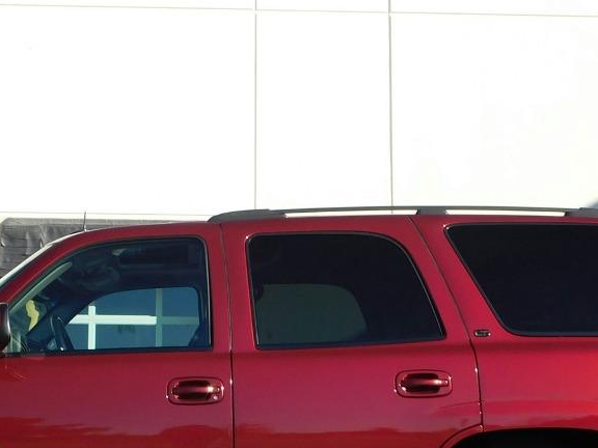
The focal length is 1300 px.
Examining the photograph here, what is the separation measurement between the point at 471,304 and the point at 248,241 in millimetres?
1010

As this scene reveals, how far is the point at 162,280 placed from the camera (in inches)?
227

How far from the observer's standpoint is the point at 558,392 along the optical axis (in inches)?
216

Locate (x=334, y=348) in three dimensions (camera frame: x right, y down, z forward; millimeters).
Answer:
(150, 530, 5537)

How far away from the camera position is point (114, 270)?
5750 mm

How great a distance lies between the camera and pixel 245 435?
5.36 metres

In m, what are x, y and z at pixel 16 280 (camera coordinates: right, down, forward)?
(-1.24, 0.25, 5.65)

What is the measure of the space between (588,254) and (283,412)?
5.13ft

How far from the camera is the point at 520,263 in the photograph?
5.86 meters

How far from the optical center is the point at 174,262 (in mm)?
5776

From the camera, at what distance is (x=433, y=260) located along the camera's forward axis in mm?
5794

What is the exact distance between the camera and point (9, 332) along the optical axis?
17.4 feet

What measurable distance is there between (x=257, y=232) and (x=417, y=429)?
114cm

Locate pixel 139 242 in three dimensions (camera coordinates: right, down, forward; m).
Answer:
(-0.71, 0.08, 5.79)

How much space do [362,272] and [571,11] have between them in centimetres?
902

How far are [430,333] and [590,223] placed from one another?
94 centimetres

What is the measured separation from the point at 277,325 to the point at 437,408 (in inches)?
30.0

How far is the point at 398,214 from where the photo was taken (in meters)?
6.02
